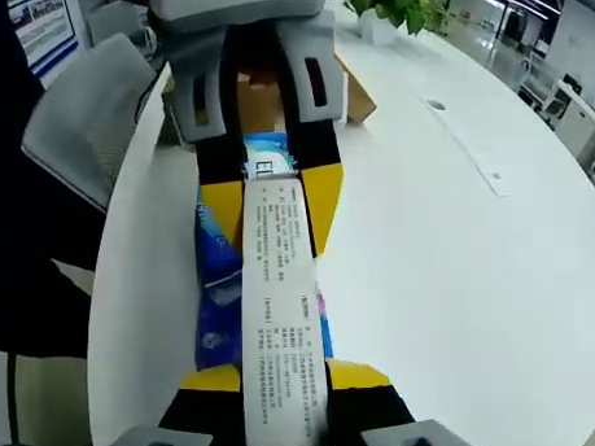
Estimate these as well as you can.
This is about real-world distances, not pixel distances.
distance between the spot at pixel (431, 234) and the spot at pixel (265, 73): 25.1 centimetres
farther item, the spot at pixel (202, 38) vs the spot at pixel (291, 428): the spot at pixel (202, 38)
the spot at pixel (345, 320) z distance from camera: 23.4 centimetres
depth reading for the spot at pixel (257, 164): 29.3 centimetres
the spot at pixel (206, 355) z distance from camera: 16.4 centimetres
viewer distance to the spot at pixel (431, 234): 29.7 centimetres
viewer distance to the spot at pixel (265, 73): 15.5 centimetres
